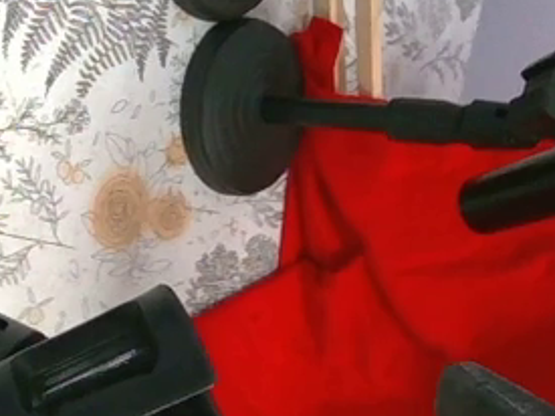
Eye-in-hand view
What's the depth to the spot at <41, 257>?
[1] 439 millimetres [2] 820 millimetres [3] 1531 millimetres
1
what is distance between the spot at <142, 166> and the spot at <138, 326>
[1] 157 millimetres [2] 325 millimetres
2
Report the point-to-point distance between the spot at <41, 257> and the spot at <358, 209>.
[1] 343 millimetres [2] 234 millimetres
2
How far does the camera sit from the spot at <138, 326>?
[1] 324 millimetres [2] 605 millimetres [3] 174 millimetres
3
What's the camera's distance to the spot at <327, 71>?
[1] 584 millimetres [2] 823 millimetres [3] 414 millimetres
1
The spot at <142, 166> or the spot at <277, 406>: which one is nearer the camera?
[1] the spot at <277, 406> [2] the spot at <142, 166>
2
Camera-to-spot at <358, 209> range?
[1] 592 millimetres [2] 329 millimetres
1
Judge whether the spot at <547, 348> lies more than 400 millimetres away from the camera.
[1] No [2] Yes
2
